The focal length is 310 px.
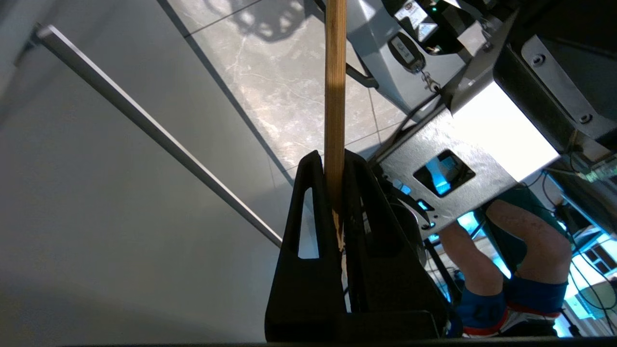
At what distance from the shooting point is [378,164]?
390 mm

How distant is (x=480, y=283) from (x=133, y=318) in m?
1.215

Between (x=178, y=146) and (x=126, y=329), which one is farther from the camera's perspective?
(x=178, y=146)

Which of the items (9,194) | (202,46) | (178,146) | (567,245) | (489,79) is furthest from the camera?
(567,245)

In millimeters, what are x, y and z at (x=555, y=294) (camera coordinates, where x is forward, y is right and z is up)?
(1229, 977, -469)

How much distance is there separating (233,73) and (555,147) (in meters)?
0.786

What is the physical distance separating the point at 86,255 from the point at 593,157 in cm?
51.6

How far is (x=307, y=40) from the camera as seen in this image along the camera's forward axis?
34.84 inches

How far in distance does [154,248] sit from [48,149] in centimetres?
12.7

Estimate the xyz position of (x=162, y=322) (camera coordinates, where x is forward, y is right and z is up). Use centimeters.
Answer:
(28.2, -13.3, -13.3)

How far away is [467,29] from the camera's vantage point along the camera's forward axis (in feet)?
2.134

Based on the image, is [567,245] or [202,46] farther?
[567,245]

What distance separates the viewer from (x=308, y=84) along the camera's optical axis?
99.8cm

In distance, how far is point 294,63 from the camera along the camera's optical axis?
92.9 cm

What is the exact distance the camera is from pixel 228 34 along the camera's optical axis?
0.816 metres

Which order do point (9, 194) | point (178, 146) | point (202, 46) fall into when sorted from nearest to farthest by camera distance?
point (9, 194)
point (178, 146)
point (202, 46)

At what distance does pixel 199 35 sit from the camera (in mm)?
794

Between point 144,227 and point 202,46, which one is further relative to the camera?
point 202,46

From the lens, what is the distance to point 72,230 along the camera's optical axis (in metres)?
0.237

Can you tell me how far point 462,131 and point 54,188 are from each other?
382 millimetres

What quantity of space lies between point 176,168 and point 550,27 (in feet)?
1.437

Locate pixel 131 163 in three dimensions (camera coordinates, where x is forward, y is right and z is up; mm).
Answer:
(338, -192, 14)

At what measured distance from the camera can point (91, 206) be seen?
26.4cm
